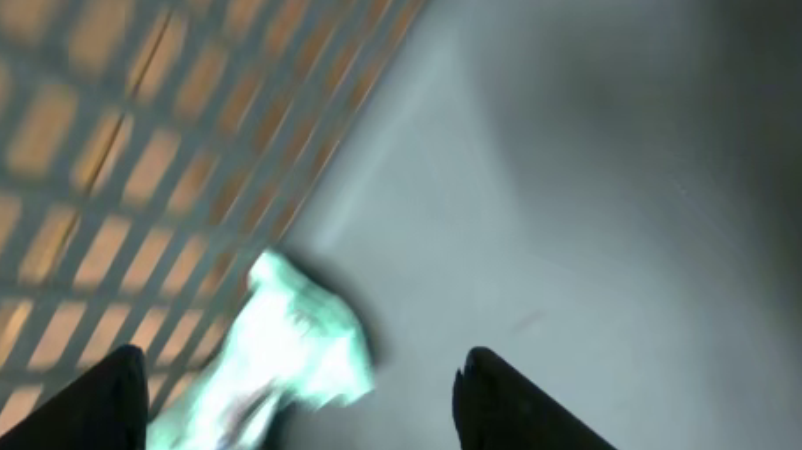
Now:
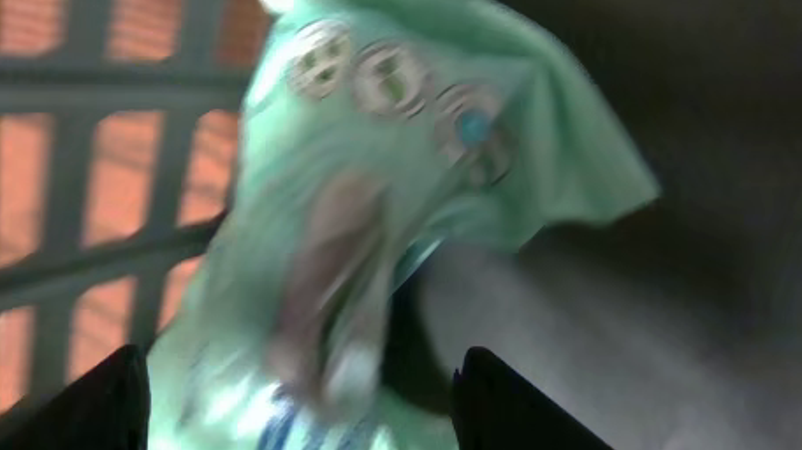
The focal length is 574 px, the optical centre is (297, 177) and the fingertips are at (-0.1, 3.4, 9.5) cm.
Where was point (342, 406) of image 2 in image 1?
out of view
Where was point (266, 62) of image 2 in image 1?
[247, 306]
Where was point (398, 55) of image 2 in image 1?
[302, 316]
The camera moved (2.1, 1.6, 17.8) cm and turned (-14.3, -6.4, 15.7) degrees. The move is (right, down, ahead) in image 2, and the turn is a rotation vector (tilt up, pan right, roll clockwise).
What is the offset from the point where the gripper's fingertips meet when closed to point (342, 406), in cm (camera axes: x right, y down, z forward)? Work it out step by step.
In image 1: out of view, so can't triangulate
Depth: about 10.5 cm
Right of the camera = (x - centre x) * depth / focal length = (342 - 297) * 10.5 / 574 = 0.8 cm
Down from the camera = (y - centre y) * depth / focal length = (406 - 177) * 10.5 / 574 = 4.2 cm
Offset = (right, down, depth) - fingertips = (0.8, 4.2, 10.5) - (-0.1, 3.4, 9.5) = (0.9, 0.8, 1.0) cm
Between the fingers? maybe
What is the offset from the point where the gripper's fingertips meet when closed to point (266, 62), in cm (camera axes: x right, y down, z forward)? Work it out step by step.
In image 1: (247, 306)
Lens distortion: small
With the camera's turn undone = (247, 306) rotated by (14.3, 6.4, -15.7) degrees = (328, 162)
Parallax in y = 162 - 62 = 100 px
Pixels from centre = 162 - 177 = -15 px
Depth = (focal length * move down - pixels from centre * move ahead) / parallax = (574 * 1.6 - (-15) * 17.8) / 100 = (918.4 - (-267)) / 100 = 1185.4 / 100 = 11.9 cm
Right of the camera = (x - centre x) * depth / focal length = (266 - 297) * 11.9 / 574 = -0.6 cm
Down from the camera = (y - centre y) * depth / focal length = (62 - 177) * 11.9 / 574 = -2.4 cm
Offset = (right, down, depth) - fingertips = (-0.6, -2.4, 11.9) - (-0.1, 3.4, 9.5) = (-0.5, -5.8, 2.4) cm
Between the fingers? no
